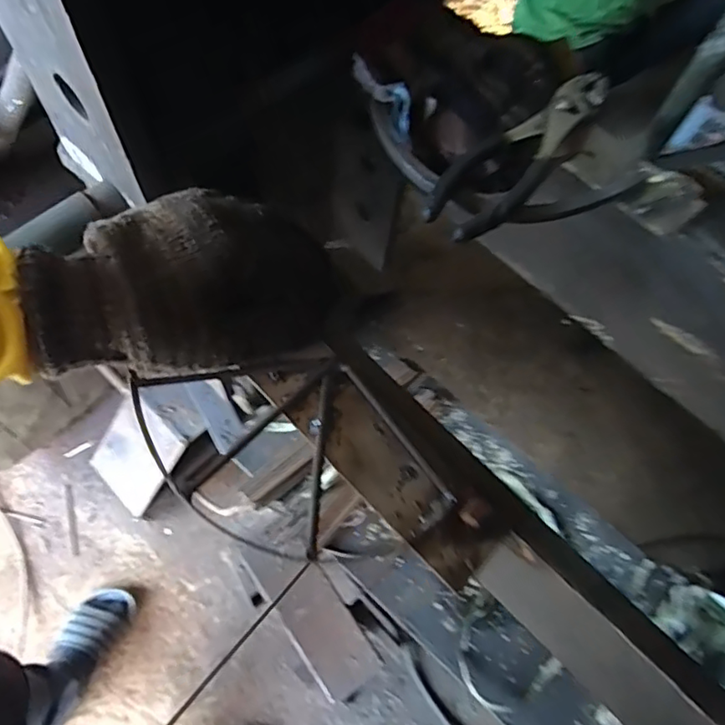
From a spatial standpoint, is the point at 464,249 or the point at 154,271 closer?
the point at 154,271

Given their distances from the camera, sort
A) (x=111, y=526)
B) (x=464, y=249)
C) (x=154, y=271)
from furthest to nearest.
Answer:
(x=464, y=249) > (x=111, y=526) > (x=154, y=271)

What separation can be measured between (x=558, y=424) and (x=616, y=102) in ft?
2.834

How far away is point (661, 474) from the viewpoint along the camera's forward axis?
4.500 feet

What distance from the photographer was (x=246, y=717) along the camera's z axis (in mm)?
1104

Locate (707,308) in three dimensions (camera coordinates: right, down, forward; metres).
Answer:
(0.271, -0.042, 0.464)

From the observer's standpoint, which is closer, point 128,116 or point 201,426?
point 128,116

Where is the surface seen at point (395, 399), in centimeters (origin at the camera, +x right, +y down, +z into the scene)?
(2.0, 2.3, 36.3)

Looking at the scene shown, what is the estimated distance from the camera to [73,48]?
304 millimetres

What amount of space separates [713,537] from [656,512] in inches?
5.73

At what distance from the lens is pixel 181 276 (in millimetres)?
306

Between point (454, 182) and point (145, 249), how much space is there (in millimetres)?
210

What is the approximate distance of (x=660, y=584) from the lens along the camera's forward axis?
862 millimetres

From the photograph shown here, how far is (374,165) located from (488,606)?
623 mm

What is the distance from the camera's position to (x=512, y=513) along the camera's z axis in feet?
1.110

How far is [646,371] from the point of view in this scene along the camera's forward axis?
1.855 ft

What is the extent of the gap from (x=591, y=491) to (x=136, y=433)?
1054 millimetres

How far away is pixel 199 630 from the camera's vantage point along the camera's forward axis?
1158mm

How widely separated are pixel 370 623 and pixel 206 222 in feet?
2.844

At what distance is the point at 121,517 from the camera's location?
1.238m

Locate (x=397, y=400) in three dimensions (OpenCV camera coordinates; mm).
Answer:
(22, 23, 364)

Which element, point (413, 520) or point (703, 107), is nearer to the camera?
point (413, 520)

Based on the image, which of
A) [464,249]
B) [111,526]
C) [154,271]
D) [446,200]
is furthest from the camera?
[464,249]
